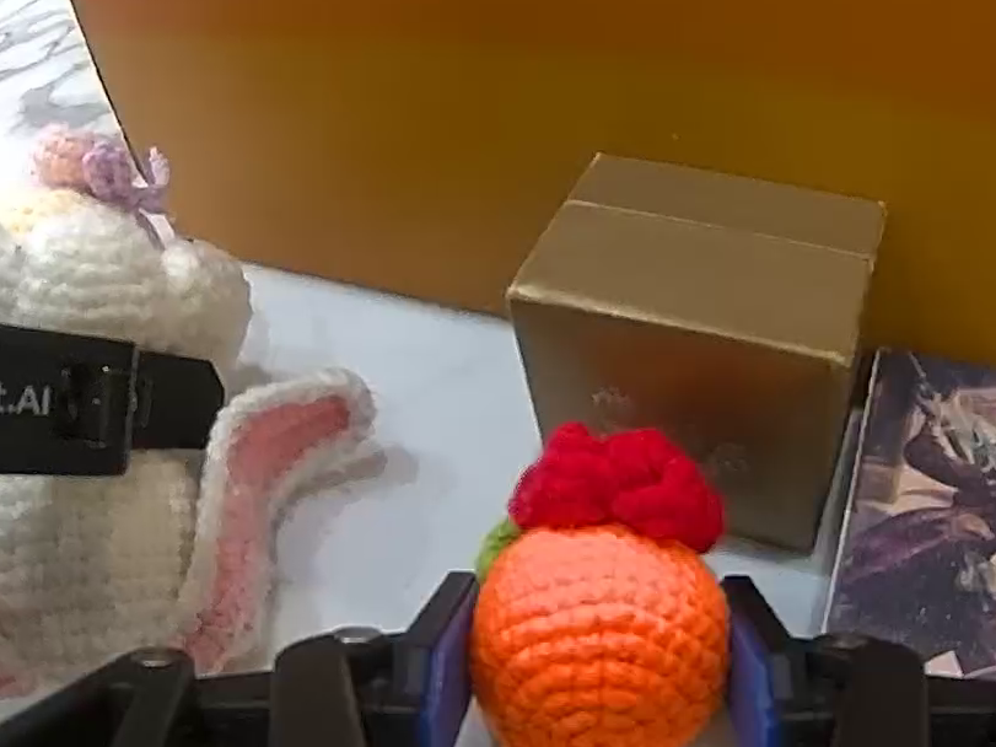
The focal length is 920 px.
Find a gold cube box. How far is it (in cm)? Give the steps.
Pixel: (698, 339)
Endpoints: (509, 313), (857, 383)
Size in the image = √((857 - 509)² + (383 - 313)²) = 355 px
Actual size ≈ 5.9 cm
Depth = focal length · actual size / size in the image = 920 · 5.9 / 355 = 15.3 cm
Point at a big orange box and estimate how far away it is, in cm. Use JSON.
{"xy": [741, 130], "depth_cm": 16.3}
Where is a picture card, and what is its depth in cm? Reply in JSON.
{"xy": [986, 524], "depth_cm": 15.4}
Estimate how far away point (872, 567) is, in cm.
15.1
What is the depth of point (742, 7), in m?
0.144
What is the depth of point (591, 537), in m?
0.122
